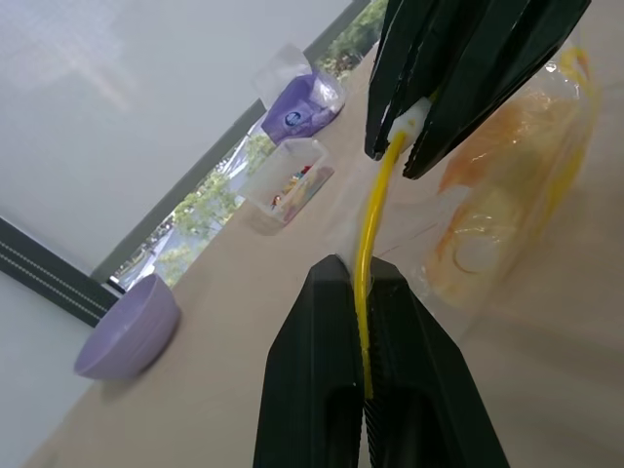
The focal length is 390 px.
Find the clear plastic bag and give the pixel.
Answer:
(506, 186)

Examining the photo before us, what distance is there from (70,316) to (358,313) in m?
0.801

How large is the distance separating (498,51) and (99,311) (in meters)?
0.816

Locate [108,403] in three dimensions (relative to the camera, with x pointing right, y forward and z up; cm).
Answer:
(-23.5, 44.0, -19.3)

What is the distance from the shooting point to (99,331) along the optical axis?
1.621ft

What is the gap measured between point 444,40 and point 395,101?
1.5 cm

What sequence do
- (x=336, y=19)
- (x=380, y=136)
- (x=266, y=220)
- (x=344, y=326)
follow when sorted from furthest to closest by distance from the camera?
(x=336, y=19), (x=266, y=220), (x=380, y=136), (x=344, y=326)

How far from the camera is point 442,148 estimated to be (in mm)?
86

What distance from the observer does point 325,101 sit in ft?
2.078

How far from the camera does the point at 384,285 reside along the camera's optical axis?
0.075 metres

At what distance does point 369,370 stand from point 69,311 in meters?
0.800

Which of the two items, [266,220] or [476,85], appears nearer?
[476,85]

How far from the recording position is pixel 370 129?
0.089 m

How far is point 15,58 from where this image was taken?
64.5 cm

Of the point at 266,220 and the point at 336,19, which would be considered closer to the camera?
the point at 266,220

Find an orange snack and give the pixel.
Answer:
(487,157)

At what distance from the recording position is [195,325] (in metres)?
0.428

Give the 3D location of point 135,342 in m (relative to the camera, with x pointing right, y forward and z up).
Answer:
(-0.195, 0.422, -0.118)

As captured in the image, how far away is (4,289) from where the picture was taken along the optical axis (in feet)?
2.163
